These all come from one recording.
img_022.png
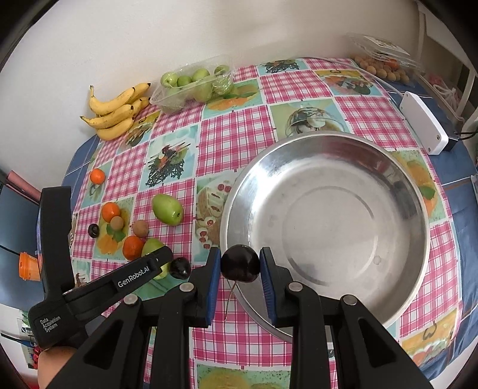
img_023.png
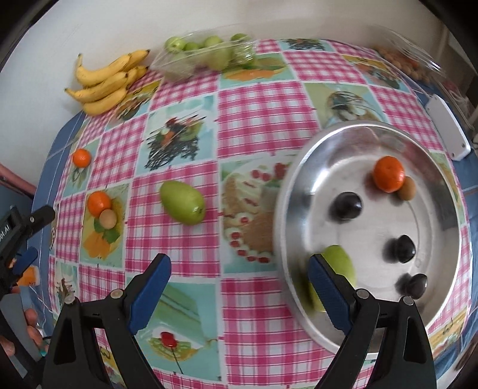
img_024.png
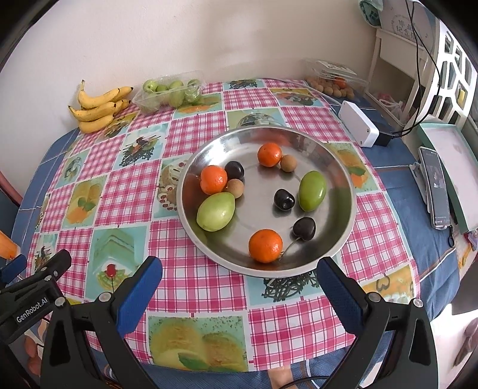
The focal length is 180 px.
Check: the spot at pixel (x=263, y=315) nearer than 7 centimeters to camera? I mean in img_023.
no
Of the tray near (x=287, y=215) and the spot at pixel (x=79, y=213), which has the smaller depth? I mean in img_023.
tray near (x=287, y=215)
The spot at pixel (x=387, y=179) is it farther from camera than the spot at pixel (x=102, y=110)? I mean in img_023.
no
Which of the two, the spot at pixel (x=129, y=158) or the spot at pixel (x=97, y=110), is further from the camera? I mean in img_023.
spot at pixel (x=97, y=110)
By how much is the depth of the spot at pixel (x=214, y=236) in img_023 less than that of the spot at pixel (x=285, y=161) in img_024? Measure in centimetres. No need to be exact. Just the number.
8
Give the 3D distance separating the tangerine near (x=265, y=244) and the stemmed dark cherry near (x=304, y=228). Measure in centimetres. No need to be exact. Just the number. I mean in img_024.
5
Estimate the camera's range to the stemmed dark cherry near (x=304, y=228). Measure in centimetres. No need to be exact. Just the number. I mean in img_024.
20
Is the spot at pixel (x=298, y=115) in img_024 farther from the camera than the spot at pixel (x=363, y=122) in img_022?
yes
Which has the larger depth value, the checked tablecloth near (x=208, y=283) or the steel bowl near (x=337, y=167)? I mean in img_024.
steel bowl
